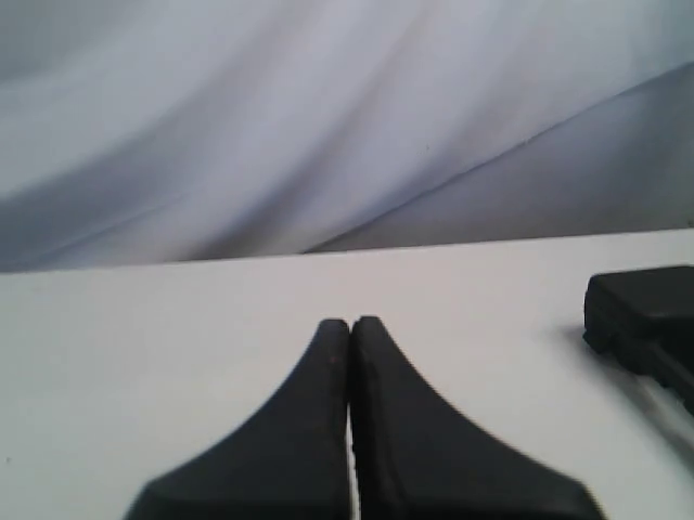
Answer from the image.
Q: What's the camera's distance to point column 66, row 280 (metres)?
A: roughly 0.701 metres
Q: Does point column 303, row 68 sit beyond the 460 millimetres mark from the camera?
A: yes
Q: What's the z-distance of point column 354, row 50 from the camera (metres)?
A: roughly 0.904 metres
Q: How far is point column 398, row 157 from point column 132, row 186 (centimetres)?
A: roughly 48.0 centimetres
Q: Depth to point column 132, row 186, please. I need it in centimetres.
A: roughly 95.5 centimetres
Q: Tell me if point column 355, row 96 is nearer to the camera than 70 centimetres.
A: no
